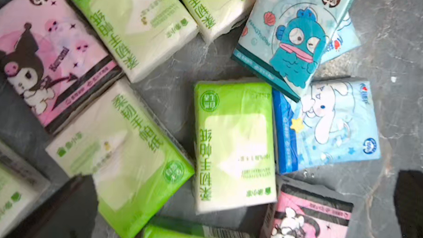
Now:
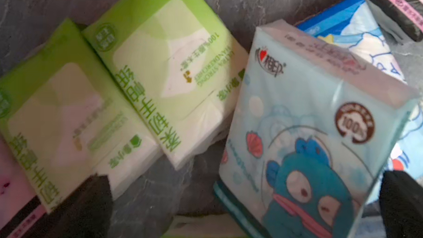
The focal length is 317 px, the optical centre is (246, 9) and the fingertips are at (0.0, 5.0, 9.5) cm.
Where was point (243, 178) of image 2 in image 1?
[259, 40]
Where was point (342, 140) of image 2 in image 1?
[324, 6]
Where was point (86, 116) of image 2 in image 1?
[150, 3]
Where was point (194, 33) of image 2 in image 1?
out of view
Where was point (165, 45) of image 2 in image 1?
out of view
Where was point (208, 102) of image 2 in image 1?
[234, 1]
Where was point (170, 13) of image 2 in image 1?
out of view
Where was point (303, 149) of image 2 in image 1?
[301, 15]
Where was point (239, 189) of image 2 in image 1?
[255, 47]
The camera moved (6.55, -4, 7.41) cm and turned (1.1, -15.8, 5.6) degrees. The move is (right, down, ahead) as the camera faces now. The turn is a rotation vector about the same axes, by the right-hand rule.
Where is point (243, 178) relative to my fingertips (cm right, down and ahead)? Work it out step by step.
Same point in image 1: (259, 40)
Lens distortion: small
Without the rotation = (259, 40) rotated by (-1.1, 15.8, -5.6) degrees = (353, 42)
Disparity in y = 42 - 178 = -136 px
Pixels from centre = 42 - 9 = 33 px
Depth = (focal length × move down - pixels from centre × move ahead) / disparity = (317 × (-4) - 33 × 7.41) / (-136) = (-1268 - 244.53) / (-136) = -1512.53 / (-136) = 11.1 cm
Right of the camera ≈ -0.1 cm
Down from the camera ≈ 5.5 cm
From the fingertips = (right, down, depth) - fingertips = (-0.1, 5.5, 11.1) - (0.0, 5.0, 9.5) = (-0.1, 0.5, 1.6) cm
Between the fingers? maybe
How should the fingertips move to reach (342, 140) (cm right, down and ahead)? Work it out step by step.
Same point in image 1: (324, 6)
Lens distortion: small
Without the rotation = (324, 6) rotated by (-1.1, 15.8, -5.6) degrees = (426, -1)
Disparity in y = -1 - 140 = -141 px
Pixels from centre = -1 - 9 = -10 px
Depth = (focal length × move down - pixels from centre × move ahead) / disparity = (317 × (-4) - (-10) × 7.41) / (-141) = (-1268 - (-74.1)) / (-141) = -1193.9 / (-141) = 8.5 cm
Right of the camera ≈ 2.6 cm
Down from the camera ≈ 3.3 cm
From the fingertips = (right, down, depth) - fingertips = (2.6, 3.3, 8.5) - (0.0, 5.0, 9.5) = (2.6, -1.7, -1.0) cm
Between the fingers? no
